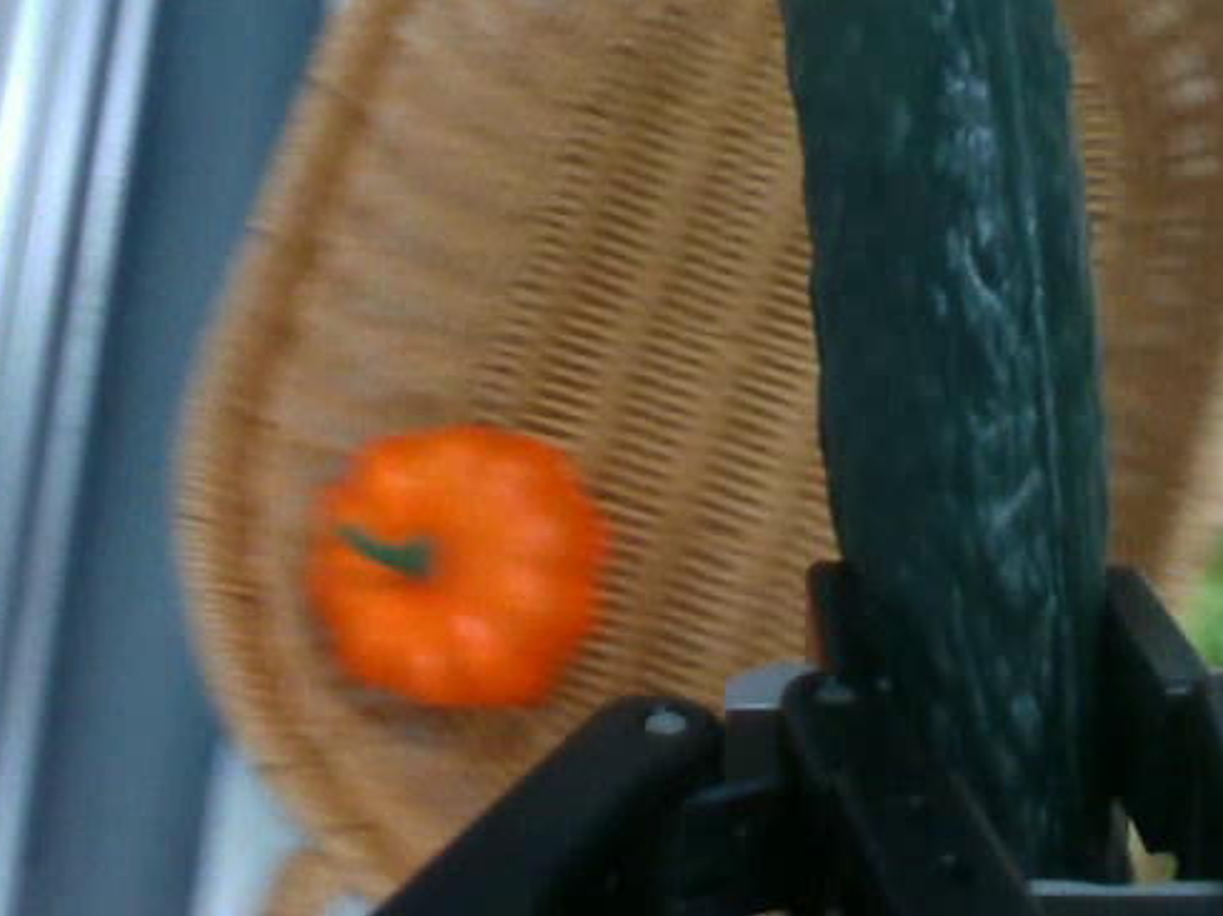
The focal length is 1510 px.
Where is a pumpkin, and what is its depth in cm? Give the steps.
Pixel: (456, 566)
Endpoints: (310, 555), (602, 578)
Span in the image = sqrt((602 - 310)^2 + (578 - 555)^2) = 293 px
Real span: about 8.2 cm
Distance = focal length * real span / span in the image = 1510 * 8.2 / 293 = 42.3 cm
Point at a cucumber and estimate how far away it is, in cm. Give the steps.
Pixel: (954, 326)
Endpoints: (815, 336), (1094, 309)
Span in the image = sqrt((1094 - 815)^2 + (336 - 309)^2) = 280 px
Real span: about 3.0 cm
Distance = focal length * real span / span in the image = 1510 * 3.0 / 280 = 16.2 cm
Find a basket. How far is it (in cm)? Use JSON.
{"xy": [578, 226], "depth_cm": 47.6}
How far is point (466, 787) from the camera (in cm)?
43.1
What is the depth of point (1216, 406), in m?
0.35
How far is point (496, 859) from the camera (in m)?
0.11
